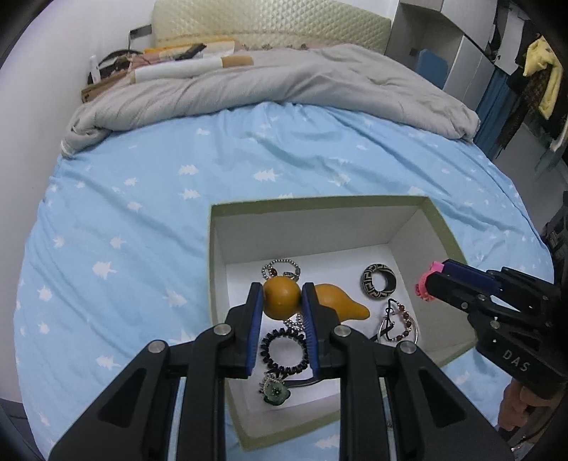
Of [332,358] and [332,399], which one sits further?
[332,399]

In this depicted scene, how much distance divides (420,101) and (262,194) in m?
0.828

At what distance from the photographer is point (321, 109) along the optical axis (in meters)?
0.515

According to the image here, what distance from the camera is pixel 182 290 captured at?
0.743 feet

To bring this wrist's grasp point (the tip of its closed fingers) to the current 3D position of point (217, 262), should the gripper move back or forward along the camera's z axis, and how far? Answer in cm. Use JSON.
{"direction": "forward", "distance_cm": 4.8}

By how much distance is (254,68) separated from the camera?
0.475 meters

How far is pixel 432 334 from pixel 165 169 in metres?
0.479

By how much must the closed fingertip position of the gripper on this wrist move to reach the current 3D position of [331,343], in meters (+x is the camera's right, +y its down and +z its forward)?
(0.020, 0.008, -0.055)

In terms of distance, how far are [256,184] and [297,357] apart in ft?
0.822

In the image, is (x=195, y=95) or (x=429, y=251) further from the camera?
(x=195, y=95)

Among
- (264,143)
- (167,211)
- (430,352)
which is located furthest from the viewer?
(264,143)

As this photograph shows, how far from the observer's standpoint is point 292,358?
0.203 metres

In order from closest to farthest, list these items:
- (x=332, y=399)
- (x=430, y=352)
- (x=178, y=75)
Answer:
(x=332, y=399), (x=430, y=352), (x=178, y=75)

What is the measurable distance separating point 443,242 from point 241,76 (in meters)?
0.561

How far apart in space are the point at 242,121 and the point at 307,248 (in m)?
0.343

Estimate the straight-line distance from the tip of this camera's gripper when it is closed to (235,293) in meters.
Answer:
0.121

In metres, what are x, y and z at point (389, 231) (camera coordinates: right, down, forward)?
(0.142, -0.004, 0.264)

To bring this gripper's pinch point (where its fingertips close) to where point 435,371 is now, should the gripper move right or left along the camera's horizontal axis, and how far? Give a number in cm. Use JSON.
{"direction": "right", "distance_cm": 5.2}

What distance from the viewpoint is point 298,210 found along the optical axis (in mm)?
195

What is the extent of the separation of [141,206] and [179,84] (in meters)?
0.419

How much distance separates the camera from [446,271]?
0.456 ft

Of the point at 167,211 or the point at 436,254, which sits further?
the point at 167,211

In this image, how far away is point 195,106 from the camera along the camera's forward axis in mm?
428

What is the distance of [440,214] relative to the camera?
0.199 meters

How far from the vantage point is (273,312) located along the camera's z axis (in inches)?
4.79

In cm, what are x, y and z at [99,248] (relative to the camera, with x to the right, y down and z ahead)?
(-26.7, 2.2, 23.7)

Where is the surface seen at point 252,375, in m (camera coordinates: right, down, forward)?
(-0.029, 0.143, 0.187)
